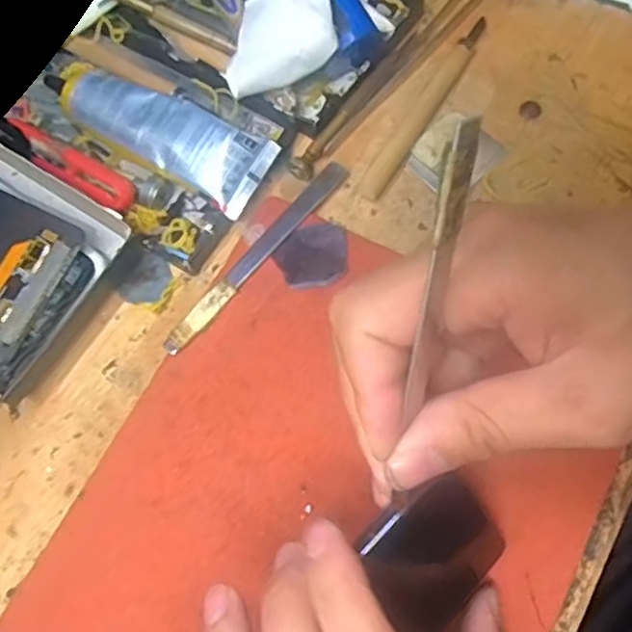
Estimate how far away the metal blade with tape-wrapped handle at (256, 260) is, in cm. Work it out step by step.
Edges: (342, 166), (166, 350)
True span across the line of sight ≈ 12.6 cm
Apparent span = √((342 − 166)² + (350 − 166)²) = 255 px
Focal length ≈ 660 px
Depth = focal length × true span ÷ apparent span = 660 × 12.6 ÷ 255 = 32.6 cm
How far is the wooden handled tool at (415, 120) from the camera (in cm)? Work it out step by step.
Edges: (485, 19), (364, 197)
True span across the line of sight ≈ 11.4 cm
Apparent span = √((485 − 364)² + (197 − 19)²) = 215 px
Depth = focal length × true span ÷ apparent span = 660 × 11.4 ÷ 215 = 35.0 cm
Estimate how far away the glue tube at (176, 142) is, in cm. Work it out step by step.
Edges: (69, 64), (258, 186)
True span across the line of sight ≈ 11.6 cm
Apparent span = √((258 − 69)² + (186 − 64)²) = 225 px
Depth = focal length × true span ÷ apparent span = 660 × 11.6 ÷ 225 = 34.0 cm
